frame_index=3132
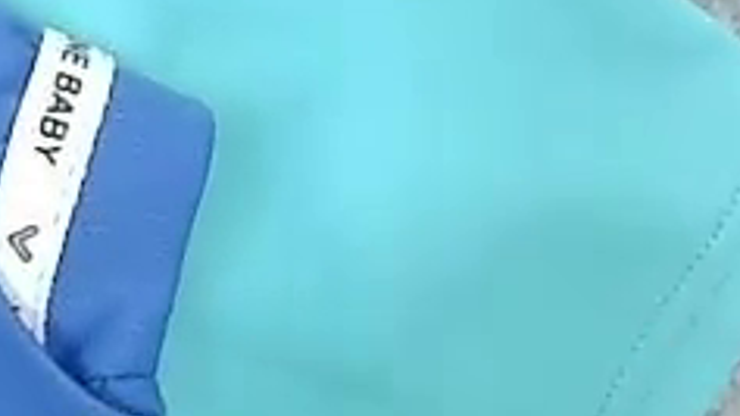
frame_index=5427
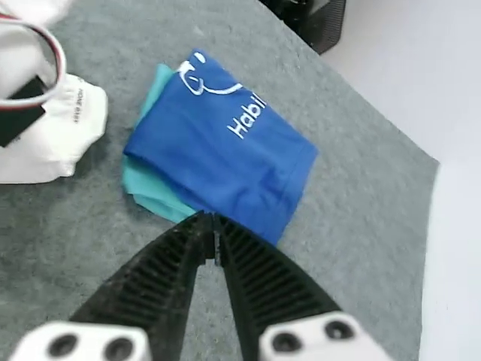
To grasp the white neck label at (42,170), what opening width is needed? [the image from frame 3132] 0.4 inches.
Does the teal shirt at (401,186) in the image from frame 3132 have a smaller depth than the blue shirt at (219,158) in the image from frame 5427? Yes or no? Yes.
